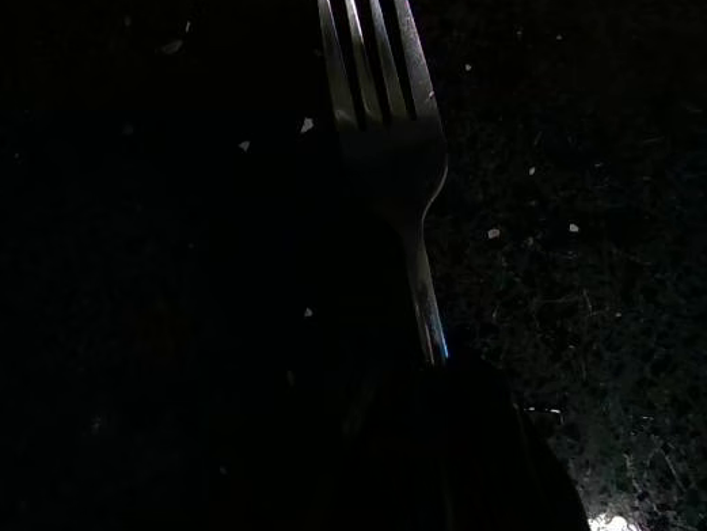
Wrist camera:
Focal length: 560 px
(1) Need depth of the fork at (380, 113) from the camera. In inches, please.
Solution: 4.8 in
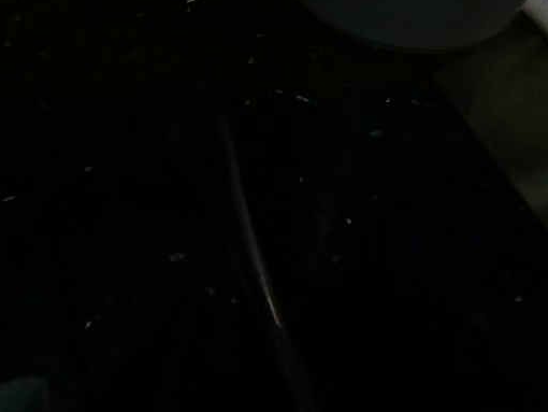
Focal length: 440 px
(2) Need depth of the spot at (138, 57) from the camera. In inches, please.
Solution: 7.1 in
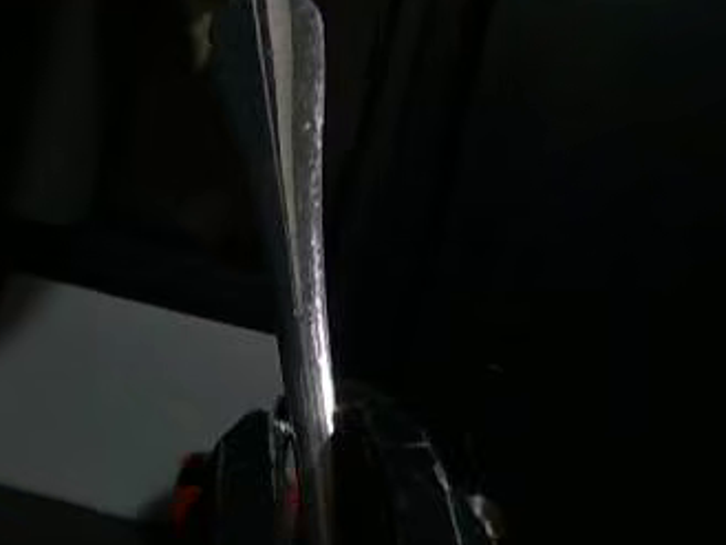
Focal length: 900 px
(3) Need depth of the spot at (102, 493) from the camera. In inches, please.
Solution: 31.4 in
